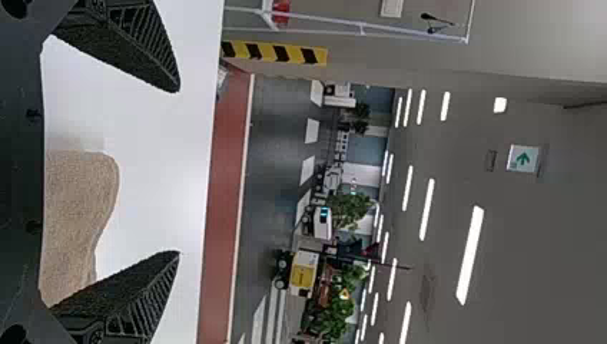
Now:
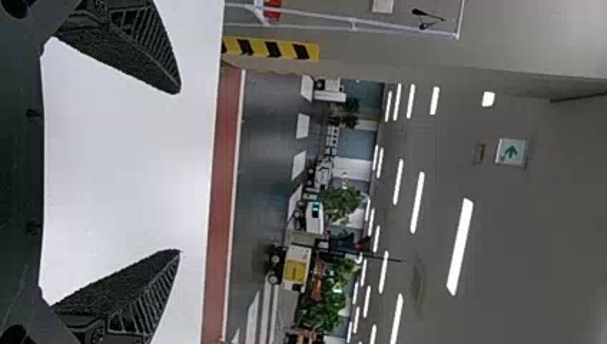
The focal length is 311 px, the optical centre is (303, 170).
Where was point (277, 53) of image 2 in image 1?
[285, 58]
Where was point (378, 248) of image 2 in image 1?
[387, 255]
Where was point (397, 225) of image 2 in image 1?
[406, 232]
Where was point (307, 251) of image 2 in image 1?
[314, 257]
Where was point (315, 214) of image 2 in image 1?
[323, 219]
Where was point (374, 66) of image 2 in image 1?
[382, 71]
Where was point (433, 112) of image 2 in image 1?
[443, 118]
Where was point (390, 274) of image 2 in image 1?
[398, 281]
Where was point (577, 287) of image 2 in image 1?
[593, 300]
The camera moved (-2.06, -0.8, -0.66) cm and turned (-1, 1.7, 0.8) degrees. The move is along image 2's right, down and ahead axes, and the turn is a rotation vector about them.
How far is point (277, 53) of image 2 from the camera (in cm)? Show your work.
Match in image 1: (285, 58)
Lens distortion: small
With the camera's turn undone = (285, 58) rotated by (1, -1.7, -0.8) degrees = (274, 52)
Disparity in x = 274 - 277 = -3 px, too small to triangulate
Estimated depth ~ 205.0 cm
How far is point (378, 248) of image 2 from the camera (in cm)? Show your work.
Match in image 1: (387, 255)
Lens distortion: small
With the camera's turn undone = (387, 255) rotated by (1, -1.7, -0.8) degrees = (378, 247)
Disparity in y = 247 - 248 = -1 px, too small to triangulate
Estimated depth ~ 1037.2 cm
